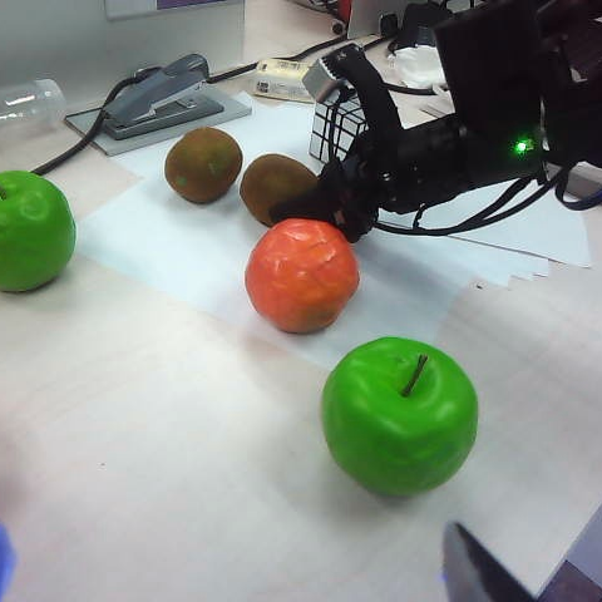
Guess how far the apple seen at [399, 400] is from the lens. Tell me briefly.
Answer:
It's 281 millimetres away.
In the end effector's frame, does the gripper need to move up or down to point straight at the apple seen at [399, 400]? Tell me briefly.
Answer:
It's down.
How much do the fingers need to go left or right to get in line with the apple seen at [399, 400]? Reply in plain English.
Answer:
Roughly 68 millimetres to the right for the apple seen at [399, 400].
